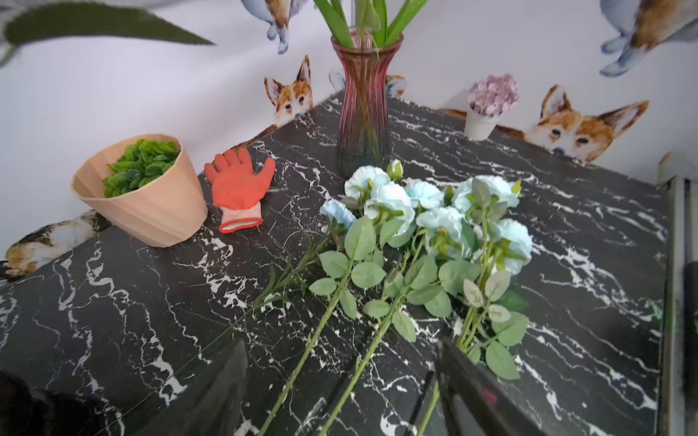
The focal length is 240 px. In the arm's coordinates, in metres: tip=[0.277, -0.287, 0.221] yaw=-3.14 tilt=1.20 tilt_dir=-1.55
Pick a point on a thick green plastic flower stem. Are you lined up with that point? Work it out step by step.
Thick green plastic flower stem: at (398, 300)
Going straight down, the gripper lands at: (352, 410)
Offset right in the image: about 0.055 m
Offset up in the image: about 0.091 m
Image right, in the arm's axes = (cos(yaw), sin(yaw)) = (cos(-3.14), sin(-3.14)) = (-1.000, -0.002)
Image up, in the arm's axes = (-sin(yaw), cos(yaw)) = (0.002, -1.000)
Move = offset right * image right + offset up * image up = 0.055 * (-1.000, -0.002) + 0.091 * (0.002, -1.000) = (-0.055, -0.091) m
Goal = tip + move = (0.277, -0.287) + (-0.055, -0.091) = (0.222, -0.378) m
Length of the move = sqrt((-0.055)^2 + (-0.091)^2) = 0.106 m
Lined up (within 0.02 m)? 0.106 >= 0.02, so no
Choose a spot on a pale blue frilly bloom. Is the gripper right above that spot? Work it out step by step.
Pale blue frilly bloom: at (389, 196)
Going straight down, the gripper lands at: (352, 410)
Offset right in the image: about 0.056 m
Offset up in the image: about 0.213 m
Image right, in the arm's axes = (cos(yaw), sin(yaw)) = (cos(-3.14), sin(-3.14)) = (-1.000, -0.002)
Image up, in the arm's axes = (-sin(yaw), cos(yaw)) = (0.002, -1.000)
Move = offset right * image right + offset up * image up = 0.056 * (-1.000, -0.002) + 0.213 * (0.002, -1.000) = (-0.056, -0.213) m
Goal = tip + move = (0.277, -0.287) + (-0.056, -0.213) = (0.221, -0.500) m
Length of the move = sqrt((-0.056)^2 + (-0.213)^2) = 0.220 m
Lined up (within 0.02 m)? 0.220 >= 0.02, so no
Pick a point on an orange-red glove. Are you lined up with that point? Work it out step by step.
Orange-red glove: at (238, 189)
Going straight down, the gripper lands at: (352, 410)
Offset right in the image: about -0.191 m
Offset up in the image: about 0.288 m
Image right, in the arm's axes = (cos(yaw), sin(yaw)) = (cos(-3.14), sin(-3.14)) = (-1.000, -0.002)
Image up, in the arm's axes = (-sin(yaw), cos(yaw)) = (0.002, -1.000)
Move = offset right * image right + offset up * image up = -0.191 * (-1.000, -0.002) + 0.288 * (0.002, -1.000) = (0.192, -0.288) m
Goal = tip + move = (0.277, -0.287) + (0.192, -0.288) = (0.469, -0.575) m
Length of the move = sqrt(0.192^2 + (-0.288)^2) = 0.346 m
Lined up (within 0.02 m)? 0.346 >= 0.02, so no
